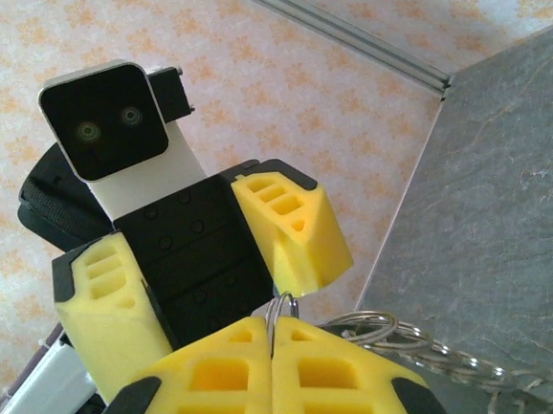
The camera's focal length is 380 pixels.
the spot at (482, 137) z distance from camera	22.0 inches
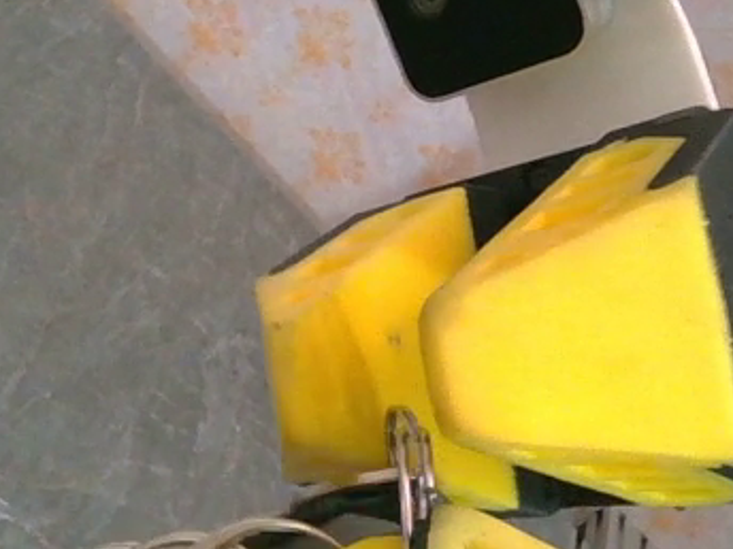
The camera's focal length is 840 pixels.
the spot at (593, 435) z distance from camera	3.5 inches
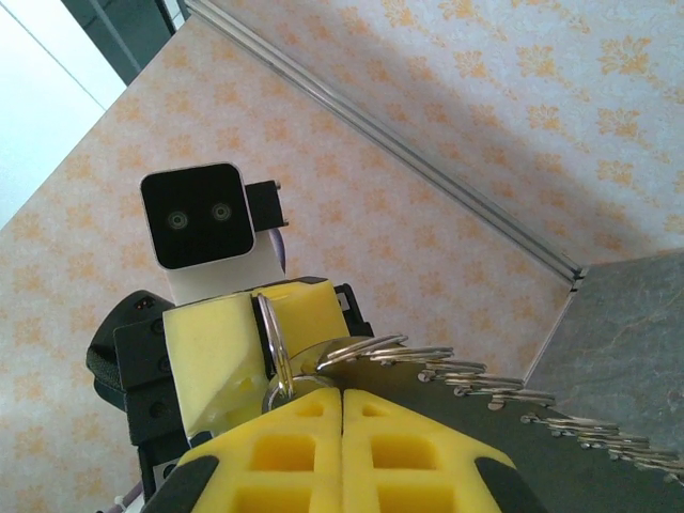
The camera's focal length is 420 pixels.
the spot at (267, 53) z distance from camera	32.7 inches
